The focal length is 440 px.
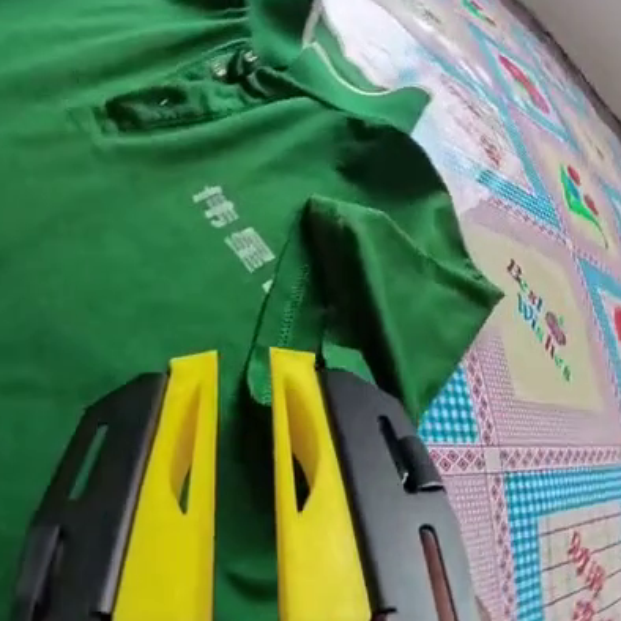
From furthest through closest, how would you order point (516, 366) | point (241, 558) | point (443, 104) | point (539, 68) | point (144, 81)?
point (539, 68), point (443, 104), point (516, 366), point (144, 81), point (241, 558)

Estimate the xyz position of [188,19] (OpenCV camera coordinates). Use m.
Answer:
(-0.099, -0.259, 0.339)

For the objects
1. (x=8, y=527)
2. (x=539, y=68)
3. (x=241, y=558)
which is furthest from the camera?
(x=539, y=68)

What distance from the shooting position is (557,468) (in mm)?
373

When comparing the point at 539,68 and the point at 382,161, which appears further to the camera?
the point at 539,68

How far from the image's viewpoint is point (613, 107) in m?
1.35

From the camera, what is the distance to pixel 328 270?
294mm

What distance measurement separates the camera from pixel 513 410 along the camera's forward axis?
0.37 meters

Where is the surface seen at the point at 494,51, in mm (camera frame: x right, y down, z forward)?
(385, -536, 803)

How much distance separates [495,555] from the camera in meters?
0.30

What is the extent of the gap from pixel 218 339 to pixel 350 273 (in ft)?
0.33

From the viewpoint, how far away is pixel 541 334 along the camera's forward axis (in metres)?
0.44

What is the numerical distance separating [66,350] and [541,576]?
0.40m

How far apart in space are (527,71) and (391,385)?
95.6 centimetres

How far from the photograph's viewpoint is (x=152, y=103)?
27.5 cm

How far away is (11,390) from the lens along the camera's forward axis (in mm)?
174

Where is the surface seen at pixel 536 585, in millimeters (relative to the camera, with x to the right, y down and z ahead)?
(202, 225, 308)

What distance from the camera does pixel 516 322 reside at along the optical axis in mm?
421

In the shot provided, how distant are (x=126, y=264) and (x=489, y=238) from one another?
1.207 ft

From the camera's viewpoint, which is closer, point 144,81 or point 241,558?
point 241,558

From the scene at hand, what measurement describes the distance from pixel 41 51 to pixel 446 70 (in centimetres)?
54.8

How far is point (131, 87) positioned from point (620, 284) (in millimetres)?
754

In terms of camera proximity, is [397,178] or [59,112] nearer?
[59,112]
